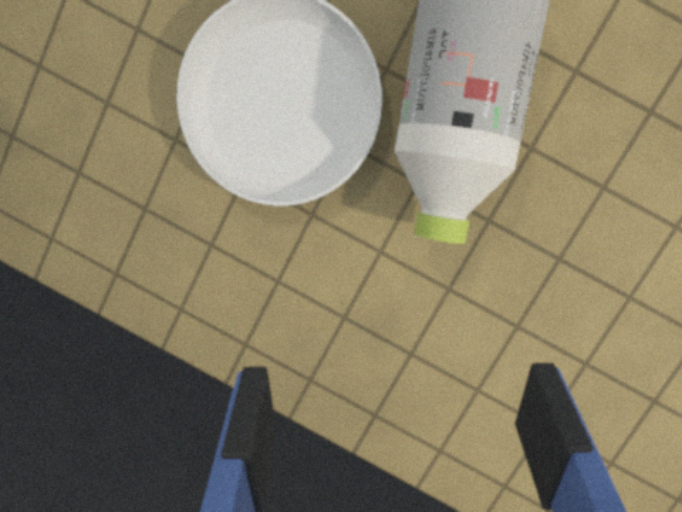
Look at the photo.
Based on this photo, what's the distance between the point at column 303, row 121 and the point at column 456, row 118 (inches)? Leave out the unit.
4.4
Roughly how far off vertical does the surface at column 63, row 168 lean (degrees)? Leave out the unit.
90
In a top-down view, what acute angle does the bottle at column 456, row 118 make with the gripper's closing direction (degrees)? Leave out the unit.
81
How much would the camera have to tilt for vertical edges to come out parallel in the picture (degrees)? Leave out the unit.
78
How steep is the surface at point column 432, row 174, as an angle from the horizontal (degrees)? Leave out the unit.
43
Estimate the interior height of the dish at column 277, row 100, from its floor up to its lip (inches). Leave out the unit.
0.7
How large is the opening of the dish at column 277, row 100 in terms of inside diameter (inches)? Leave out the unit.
4.8
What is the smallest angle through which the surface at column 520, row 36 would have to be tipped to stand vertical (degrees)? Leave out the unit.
56
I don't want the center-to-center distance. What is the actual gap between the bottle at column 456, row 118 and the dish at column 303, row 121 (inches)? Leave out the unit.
0.5
